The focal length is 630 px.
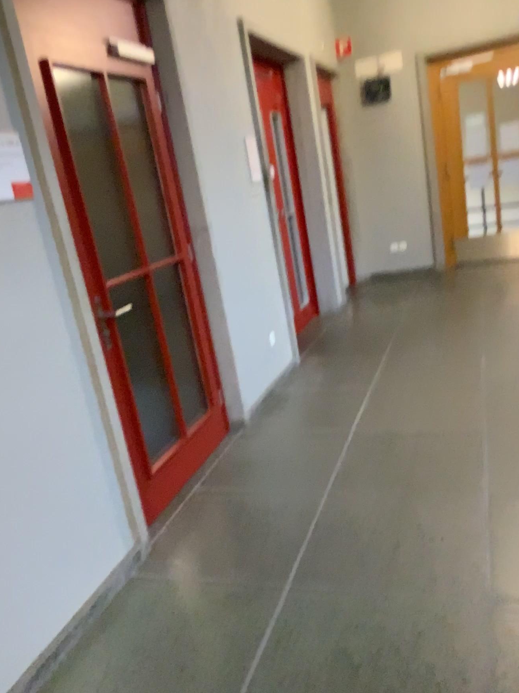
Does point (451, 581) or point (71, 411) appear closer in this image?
point (451, 581)

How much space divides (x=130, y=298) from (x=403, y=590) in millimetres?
1703

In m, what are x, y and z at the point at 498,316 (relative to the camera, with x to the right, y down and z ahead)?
(1.83, -0.23, 4.83)

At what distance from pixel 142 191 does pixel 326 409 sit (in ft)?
5.26

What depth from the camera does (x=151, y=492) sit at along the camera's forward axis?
2.79m

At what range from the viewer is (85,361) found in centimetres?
237

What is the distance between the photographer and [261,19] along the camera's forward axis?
15.6 ft

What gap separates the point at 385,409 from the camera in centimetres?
355

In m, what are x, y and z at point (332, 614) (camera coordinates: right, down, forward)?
(0.24, 0.88, 2.05)

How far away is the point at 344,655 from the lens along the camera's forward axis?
187 cm

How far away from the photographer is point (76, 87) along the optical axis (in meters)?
2.58

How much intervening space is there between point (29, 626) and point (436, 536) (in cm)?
145

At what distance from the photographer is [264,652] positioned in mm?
1936

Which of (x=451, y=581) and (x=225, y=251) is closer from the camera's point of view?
(x=451, y=581)

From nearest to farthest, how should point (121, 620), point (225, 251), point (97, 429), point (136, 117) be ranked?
point (121, 620) < point (97, 429) < point (136, 117) < point (225, 251)

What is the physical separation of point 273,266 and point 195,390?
1.35 meters

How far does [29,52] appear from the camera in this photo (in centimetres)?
216

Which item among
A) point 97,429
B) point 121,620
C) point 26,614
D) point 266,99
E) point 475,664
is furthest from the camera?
point 266,99

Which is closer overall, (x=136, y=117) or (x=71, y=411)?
(x=71, y=411)

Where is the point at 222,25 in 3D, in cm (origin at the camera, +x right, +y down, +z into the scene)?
(-24, -204, 401)

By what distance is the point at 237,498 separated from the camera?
2.89 m

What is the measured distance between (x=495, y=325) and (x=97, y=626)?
354 centimetres

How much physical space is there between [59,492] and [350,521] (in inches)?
44.9
